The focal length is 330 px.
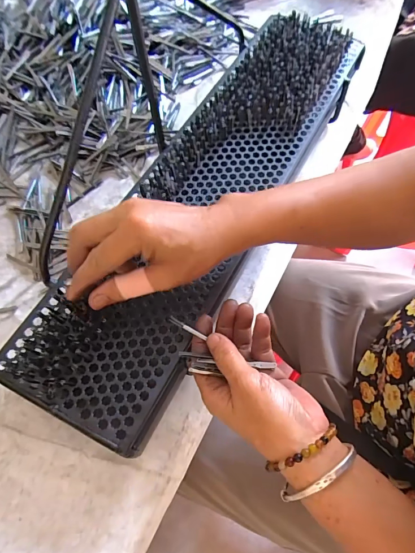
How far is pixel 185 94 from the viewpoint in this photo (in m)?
0.563

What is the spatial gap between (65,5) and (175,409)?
25.65 inches

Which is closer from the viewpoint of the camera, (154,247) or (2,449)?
(154,247)

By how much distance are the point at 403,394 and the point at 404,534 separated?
0.128 m

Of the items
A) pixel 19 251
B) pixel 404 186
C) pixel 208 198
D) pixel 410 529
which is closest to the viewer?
pixel 410 529

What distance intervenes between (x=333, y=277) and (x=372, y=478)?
27.2 centimetres

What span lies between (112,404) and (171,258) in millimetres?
133

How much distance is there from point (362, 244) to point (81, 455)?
33.9cm

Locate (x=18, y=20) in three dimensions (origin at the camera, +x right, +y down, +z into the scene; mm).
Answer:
(-302, -405, 621)

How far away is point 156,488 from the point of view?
0.291 m

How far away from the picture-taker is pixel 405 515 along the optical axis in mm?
198

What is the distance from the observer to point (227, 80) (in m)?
0.453

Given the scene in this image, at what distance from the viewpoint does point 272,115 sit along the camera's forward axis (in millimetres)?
428

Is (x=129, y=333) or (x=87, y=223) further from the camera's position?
(x=129, y=333)

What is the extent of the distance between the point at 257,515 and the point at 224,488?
0.149 ft

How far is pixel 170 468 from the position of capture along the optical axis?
300 mm

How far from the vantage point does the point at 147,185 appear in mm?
382

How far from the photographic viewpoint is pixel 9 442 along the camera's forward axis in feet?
1.046

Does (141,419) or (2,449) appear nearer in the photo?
(141,419)

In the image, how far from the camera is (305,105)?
1.413ft

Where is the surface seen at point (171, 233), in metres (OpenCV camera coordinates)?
(-0.026, -0.029, 0.249)

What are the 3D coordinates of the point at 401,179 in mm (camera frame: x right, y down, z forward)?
(168, -82, 294)

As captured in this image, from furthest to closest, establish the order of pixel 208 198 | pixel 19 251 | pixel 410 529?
pixel 19 251
pixel 208 198
pixel 410 529
